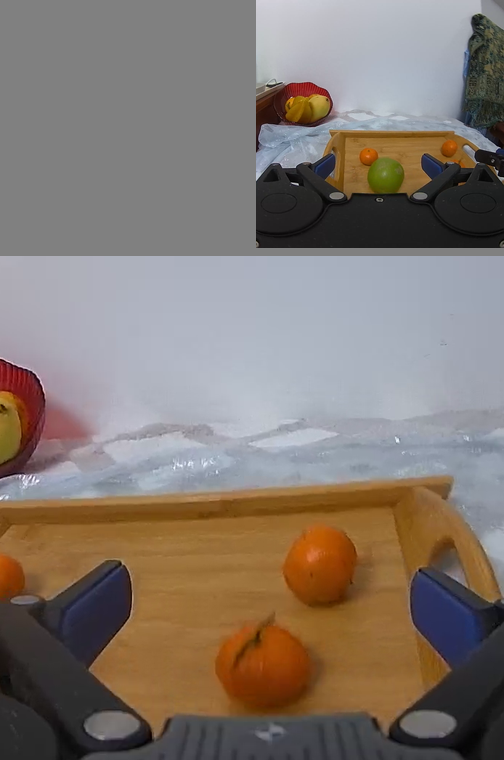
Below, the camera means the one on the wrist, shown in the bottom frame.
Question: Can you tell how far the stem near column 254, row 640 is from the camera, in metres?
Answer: 0.216 metres

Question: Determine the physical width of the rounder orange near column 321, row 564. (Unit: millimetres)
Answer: 38 millimetres

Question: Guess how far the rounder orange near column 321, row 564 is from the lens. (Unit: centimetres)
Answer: 26.7 centimetres

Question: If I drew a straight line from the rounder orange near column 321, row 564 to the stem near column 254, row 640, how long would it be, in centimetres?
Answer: 6.4 centimetres

